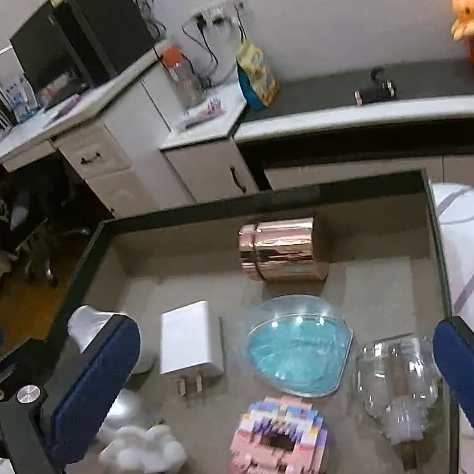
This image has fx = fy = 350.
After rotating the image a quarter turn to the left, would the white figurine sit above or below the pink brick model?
below
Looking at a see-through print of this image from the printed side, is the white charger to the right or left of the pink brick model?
left
